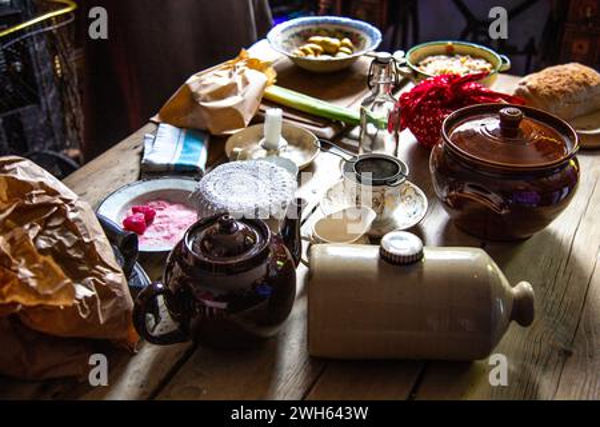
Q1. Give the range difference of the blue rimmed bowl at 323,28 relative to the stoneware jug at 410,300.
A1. 2.9 ft

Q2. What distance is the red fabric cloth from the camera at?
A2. 5.5 ft

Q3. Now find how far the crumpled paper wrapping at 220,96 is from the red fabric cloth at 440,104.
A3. 1.3 ft

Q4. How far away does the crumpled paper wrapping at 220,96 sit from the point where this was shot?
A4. 5.9 ft

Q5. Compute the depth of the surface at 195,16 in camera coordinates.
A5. 7.4 ft

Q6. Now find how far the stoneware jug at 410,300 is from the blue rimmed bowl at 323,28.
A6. 3.4 ft

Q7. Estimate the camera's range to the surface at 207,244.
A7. 4.1 ft

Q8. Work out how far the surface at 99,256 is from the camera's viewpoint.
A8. 4.2 ft

